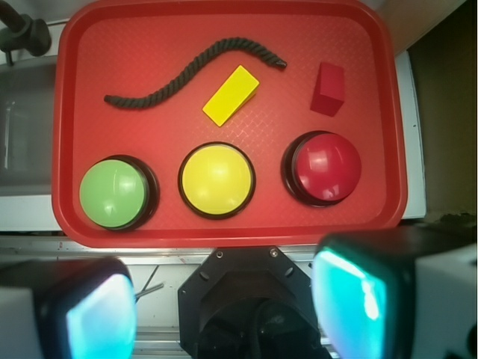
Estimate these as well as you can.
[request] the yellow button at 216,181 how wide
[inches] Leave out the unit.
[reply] 3.0
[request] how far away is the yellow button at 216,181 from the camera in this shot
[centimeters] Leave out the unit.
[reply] 25.2
